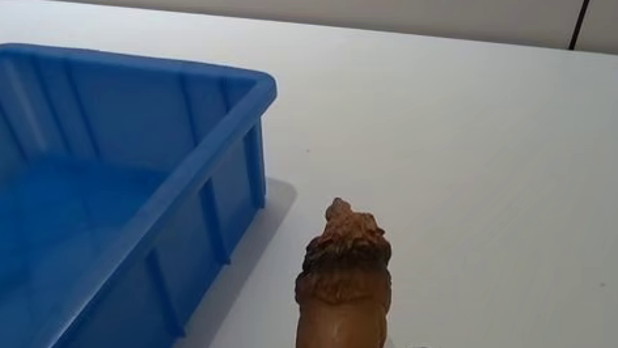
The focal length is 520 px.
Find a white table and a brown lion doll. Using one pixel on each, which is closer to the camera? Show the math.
White table: pixel (545, 161), depth ≈ 32.6 cm
Brown lion doll: pixel (338, 332), depth ≈ 16.5 cm
Compare the depths: 16.5 < 32.6
Closer to the camera: brown lion doll
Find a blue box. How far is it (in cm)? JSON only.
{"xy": [127, 60], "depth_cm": 28.1}
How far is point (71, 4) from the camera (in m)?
0.564
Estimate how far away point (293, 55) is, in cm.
44.7
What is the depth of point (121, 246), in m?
0.170
